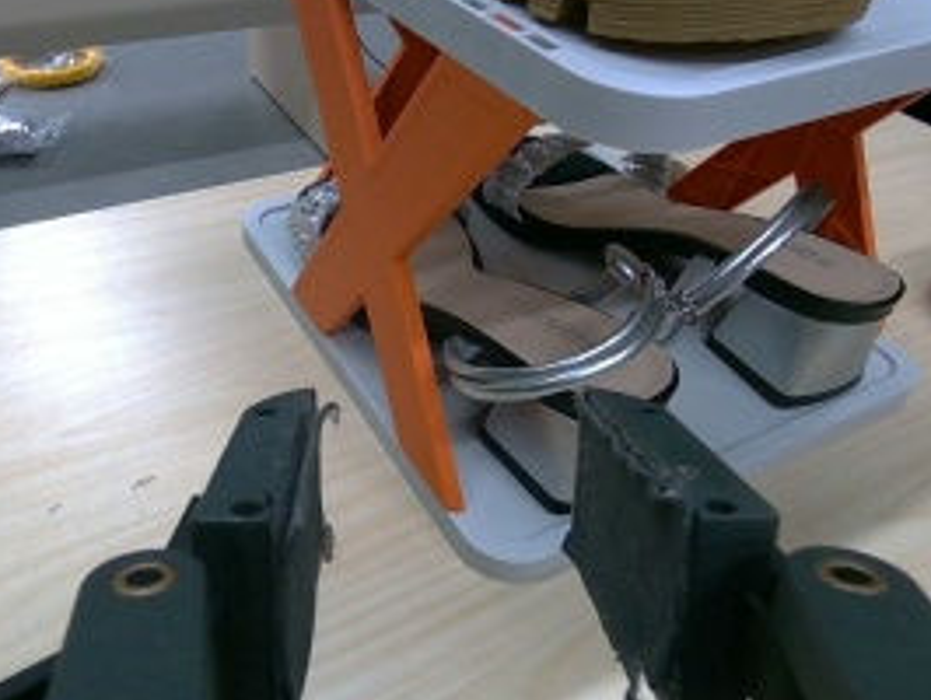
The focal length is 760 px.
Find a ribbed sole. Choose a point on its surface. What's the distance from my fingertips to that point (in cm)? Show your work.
Where the fingertips would meet: at (455, 439), depth ≈ 11.2 cm
Ribbed sole: at (631, 12), depth ≈ 16.0 cm
Ahead = object depth - fingertip depth = 16.0 - 11.2 = 4.8 cm
Right of the fingertips ≈ 4.2 cm
Down from the fingertips ≈ -8.8 cm
Distance = √(ahead² + right² + down²) = √(4.8² + 4.2² + (-8.8)²) = 10.9 cm
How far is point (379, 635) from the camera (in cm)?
24.4
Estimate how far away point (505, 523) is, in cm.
26.9
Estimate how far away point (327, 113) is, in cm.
26.6
